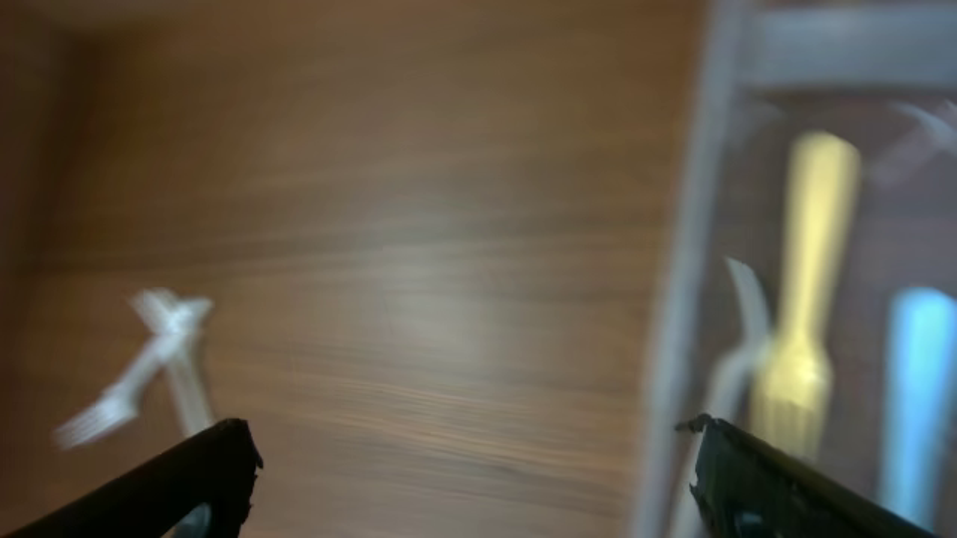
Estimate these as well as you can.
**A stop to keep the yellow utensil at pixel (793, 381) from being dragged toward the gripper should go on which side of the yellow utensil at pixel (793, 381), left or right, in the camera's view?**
left

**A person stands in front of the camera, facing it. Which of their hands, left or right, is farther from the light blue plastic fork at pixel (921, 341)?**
right

